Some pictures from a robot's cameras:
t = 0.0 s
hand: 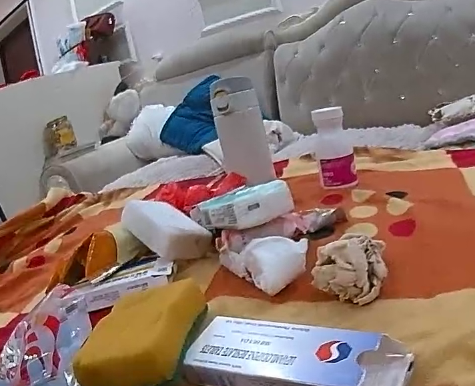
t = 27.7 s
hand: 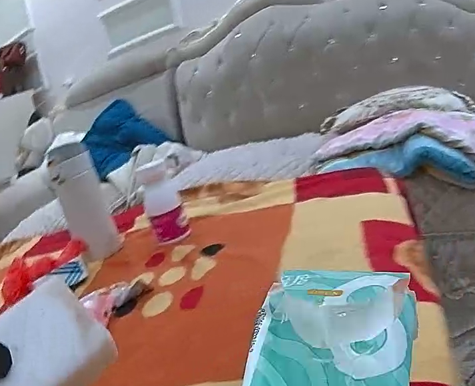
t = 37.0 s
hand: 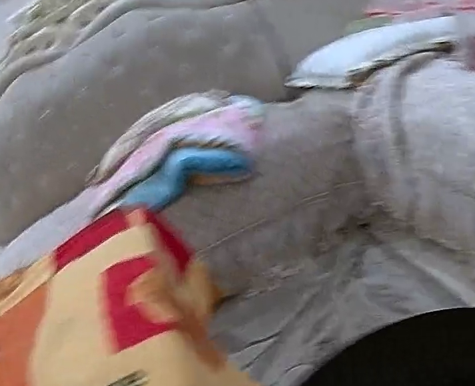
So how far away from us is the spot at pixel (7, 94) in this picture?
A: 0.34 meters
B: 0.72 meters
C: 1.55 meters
C

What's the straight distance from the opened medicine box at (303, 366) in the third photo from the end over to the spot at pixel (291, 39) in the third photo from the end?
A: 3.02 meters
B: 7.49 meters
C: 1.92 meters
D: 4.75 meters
C

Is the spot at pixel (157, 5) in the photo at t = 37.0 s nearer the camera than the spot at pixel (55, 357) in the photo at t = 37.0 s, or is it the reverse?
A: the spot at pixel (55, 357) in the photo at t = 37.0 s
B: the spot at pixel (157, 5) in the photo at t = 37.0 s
A

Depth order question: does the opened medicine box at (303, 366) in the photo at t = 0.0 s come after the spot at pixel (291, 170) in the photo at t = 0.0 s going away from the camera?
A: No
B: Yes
A

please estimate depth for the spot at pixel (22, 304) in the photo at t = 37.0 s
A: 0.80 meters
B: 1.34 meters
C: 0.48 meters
C

